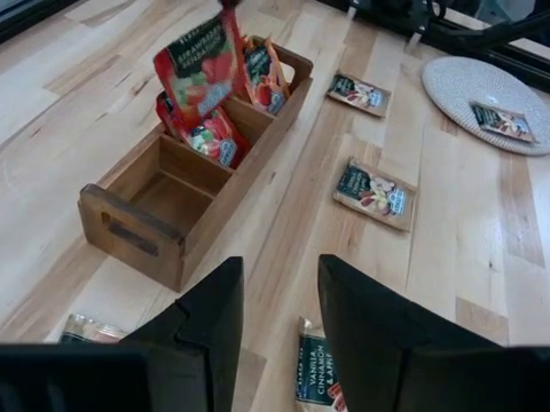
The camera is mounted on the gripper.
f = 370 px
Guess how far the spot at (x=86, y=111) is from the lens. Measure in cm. approximately 33 cm
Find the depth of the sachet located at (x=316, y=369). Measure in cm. approximately 25 cm
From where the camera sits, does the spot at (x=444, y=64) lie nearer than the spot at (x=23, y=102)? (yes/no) no
